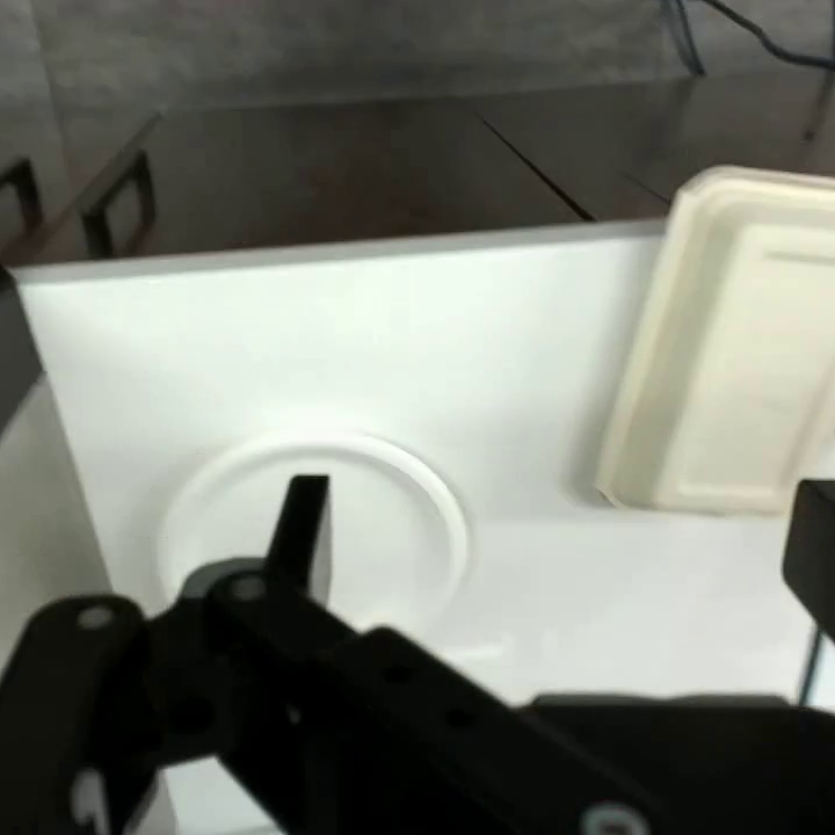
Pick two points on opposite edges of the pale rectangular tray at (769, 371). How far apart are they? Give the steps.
Actual size: about 21.6 cm
Edge pixels: (715, 513), (814, 177)
Apparent size = sqrt((814 - 715)^2 + (513 - 177)^2) = 350 px
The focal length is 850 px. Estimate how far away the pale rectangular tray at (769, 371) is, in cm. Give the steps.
Distance = focal length * actual size / apparent size = 850 * 21.6 / 350 = 52.5 cm
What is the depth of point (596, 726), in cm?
9.2
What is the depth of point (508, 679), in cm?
72.6
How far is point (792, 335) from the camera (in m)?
0.506
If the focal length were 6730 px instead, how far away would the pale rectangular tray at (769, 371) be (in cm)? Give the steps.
Distance = focal length * actual size / apparent size = 6730 * 21.6 / 350 = 415.3 cm
